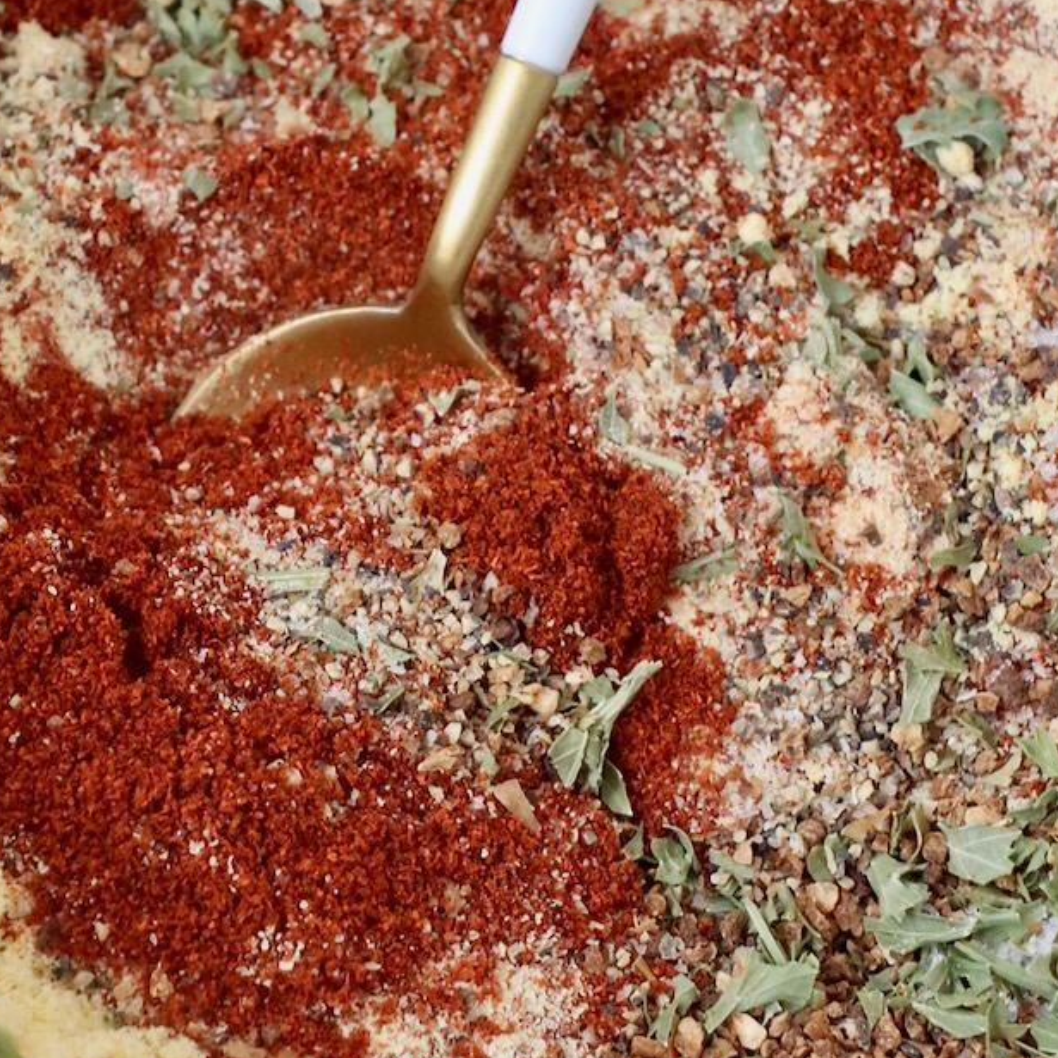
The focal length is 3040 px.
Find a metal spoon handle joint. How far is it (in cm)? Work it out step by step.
Location: (484, 171)
Endpoints: (436, 289), (530, 62)
Span in the image = √((530 − 436)² + (289 − 62)²) = 246 px
Physical span ≈ 2.3 cm
Distance from the camera = focal length × physical span / span in the image = 3040 × 2.3 / 246 = 28.4 cm
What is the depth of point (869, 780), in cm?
27.4
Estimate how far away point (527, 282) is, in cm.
29.2
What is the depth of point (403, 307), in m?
0.29
